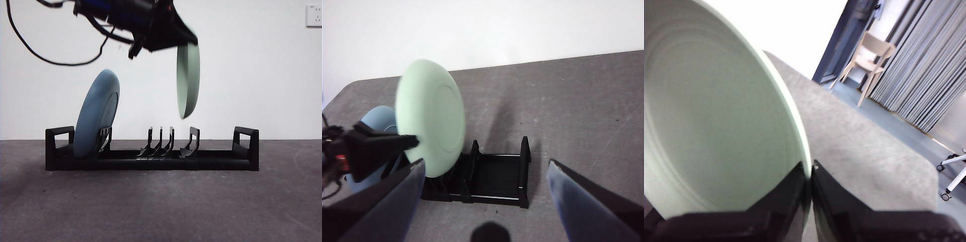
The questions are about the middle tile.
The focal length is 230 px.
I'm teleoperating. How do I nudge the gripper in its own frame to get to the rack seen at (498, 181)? Right by 2.7cm; down by 23.1cm; forward by 29.7cm.
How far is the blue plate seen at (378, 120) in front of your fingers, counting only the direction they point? 31.0cm.
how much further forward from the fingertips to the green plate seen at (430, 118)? 21.6cm.
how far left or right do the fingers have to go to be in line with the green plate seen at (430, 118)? Left by 8.8cm.
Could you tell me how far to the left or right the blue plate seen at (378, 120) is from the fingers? Left by 21.7cm.
